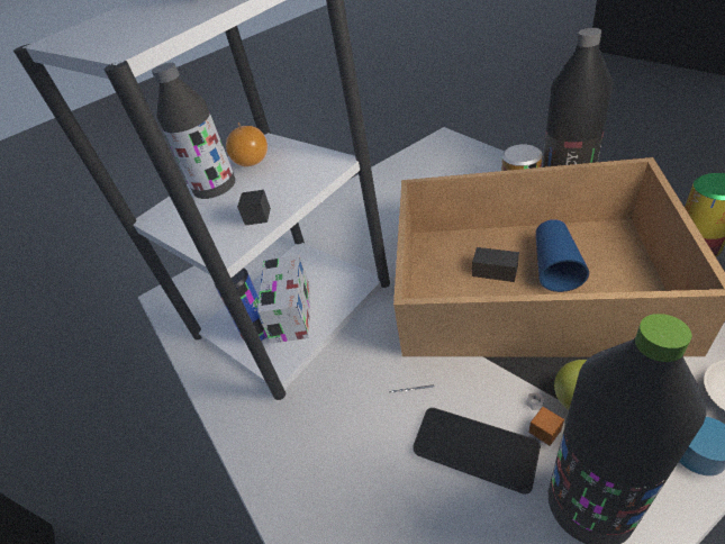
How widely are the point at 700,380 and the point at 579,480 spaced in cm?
30.3

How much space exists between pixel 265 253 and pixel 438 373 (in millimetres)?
446

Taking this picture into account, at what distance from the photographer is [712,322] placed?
62.4 centimetres

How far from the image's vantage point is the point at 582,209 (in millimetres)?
869

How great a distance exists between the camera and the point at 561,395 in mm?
616

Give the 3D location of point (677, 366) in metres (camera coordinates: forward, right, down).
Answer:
(0.353, 0.219, 0.067)

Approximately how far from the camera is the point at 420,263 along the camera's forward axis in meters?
0.876

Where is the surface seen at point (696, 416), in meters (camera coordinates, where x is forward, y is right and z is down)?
(0.370, 0.243, 0.106)

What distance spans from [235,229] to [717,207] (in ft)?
2.224

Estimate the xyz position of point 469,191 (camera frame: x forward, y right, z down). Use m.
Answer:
(0.863, 0.187, -0.142)

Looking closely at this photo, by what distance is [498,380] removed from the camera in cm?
68.8

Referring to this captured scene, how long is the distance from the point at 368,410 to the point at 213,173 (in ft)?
1.303

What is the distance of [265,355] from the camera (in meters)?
0.648

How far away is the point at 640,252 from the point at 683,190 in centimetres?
149.1

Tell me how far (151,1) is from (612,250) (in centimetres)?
77.3

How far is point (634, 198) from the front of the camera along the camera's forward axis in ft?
2.772

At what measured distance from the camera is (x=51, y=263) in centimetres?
236.0

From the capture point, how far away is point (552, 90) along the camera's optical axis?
30.91 inches
